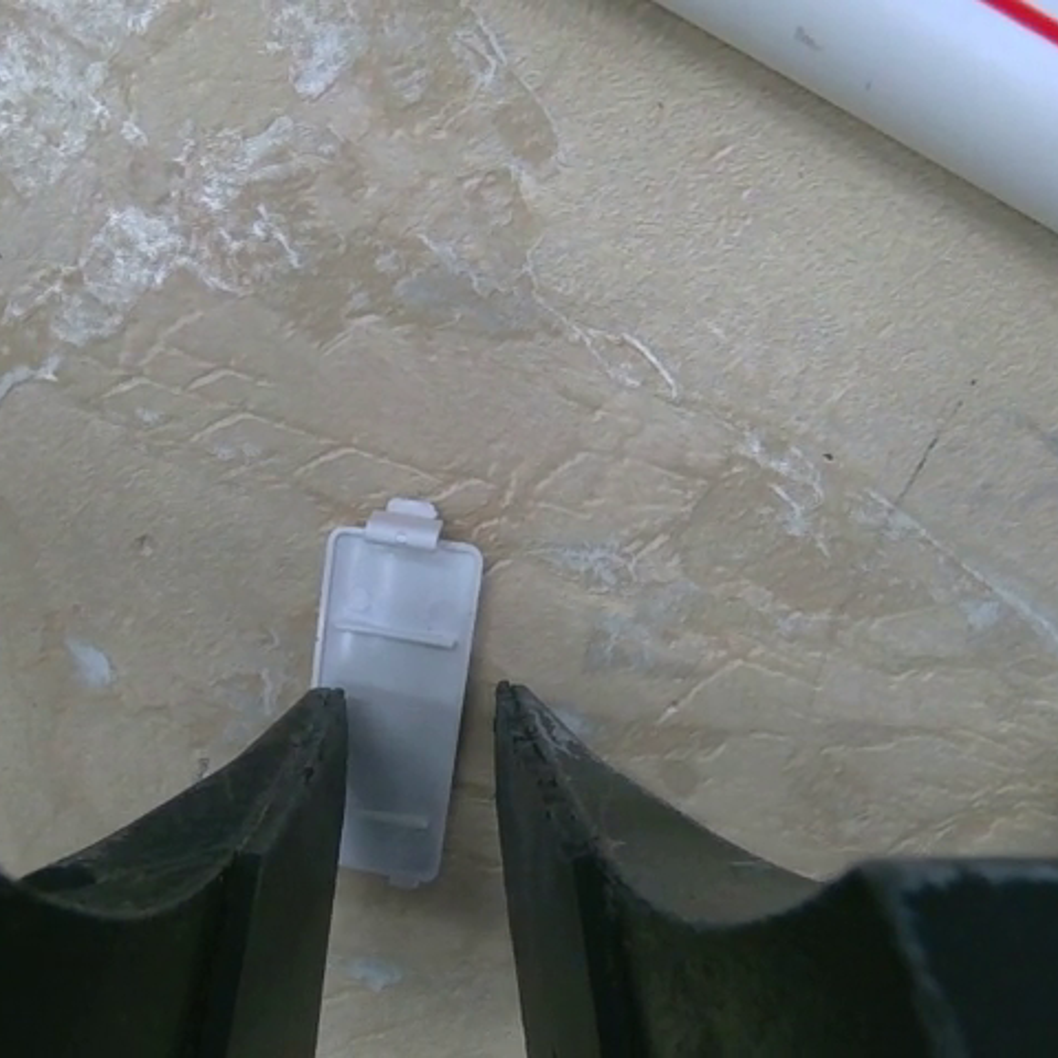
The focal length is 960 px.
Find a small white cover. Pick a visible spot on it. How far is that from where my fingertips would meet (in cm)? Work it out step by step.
Where the fingertips would meet: at (413, 712), depth ≈ 14.8 cm
Small white cover: at (397, 611), depth ≈ 14.8 cm
Forward = object depth − fingertip depth = 14.8 − 14.8 = 0.0 cm
Right of the fingertips ≈ -0.2 cm
Down from the fingertips ≈ -1.5 cm
Straight-line distance = √(forward² + right² + down²) = √(0.0² + (-0.2)² + (-1.5)²) = 1.5 cm
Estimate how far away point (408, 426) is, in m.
0.145
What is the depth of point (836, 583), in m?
0.148
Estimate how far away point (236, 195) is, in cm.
13.9
